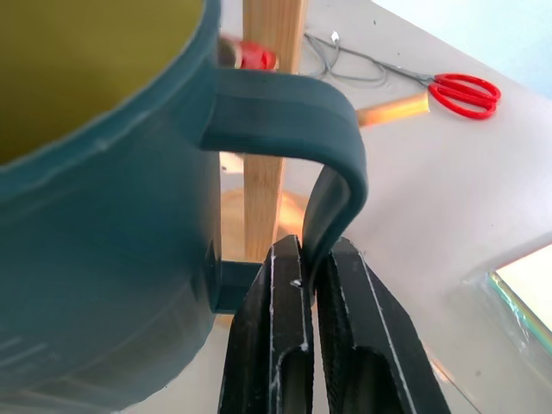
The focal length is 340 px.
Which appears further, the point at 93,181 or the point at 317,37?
the point at 317,37

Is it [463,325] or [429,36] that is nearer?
[463,325]

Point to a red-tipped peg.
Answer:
[250,55]

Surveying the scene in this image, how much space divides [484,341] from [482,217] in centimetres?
11.7

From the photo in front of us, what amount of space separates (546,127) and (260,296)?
479 millimetres

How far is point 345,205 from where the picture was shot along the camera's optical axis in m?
0.066

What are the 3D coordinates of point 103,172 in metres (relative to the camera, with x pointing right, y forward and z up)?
(-0.022, 0.045, 0.005)

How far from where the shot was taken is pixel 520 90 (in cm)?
44.7

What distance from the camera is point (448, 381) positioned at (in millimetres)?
224

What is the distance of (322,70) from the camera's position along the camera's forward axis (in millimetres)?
434

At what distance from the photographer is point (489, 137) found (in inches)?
14.98

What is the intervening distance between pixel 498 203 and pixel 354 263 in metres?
0.315

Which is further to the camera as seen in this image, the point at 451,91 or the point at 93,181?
the point at 451,91

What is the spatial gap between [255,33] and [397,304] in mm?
112

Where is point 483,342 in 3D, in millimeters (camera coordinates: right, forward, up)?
(152, 240, -97)

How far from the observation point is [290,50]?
0.135 metres

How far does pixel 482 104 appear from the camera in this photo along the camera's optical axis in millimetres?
416

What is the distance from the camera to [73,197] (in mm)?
44
